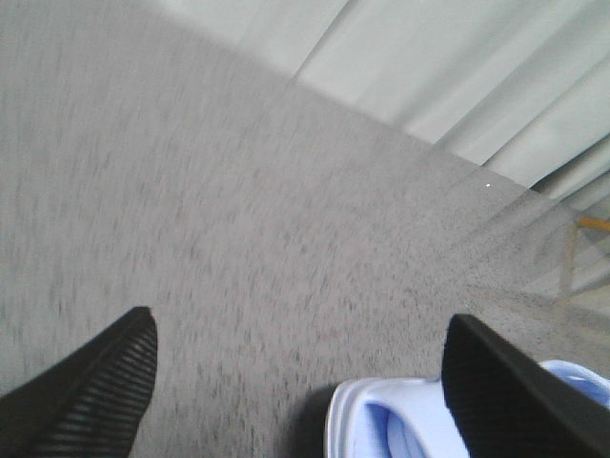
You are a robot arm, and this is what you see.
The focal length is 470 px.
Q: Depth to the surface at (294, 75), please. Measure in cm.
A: About 48.9 cm.
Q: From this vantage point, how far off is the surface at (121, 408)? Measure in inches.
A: About 3.5 in.
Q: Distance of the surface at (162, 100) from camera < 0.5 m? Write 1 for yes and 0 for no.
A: 1
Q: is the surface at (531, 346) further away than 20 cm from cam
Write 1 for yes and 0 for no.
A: 1
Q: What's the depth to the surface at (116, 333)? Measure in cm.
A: About 9.3 cm.
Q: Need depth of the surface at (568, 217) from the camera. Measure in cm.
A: About 89.7 cm.
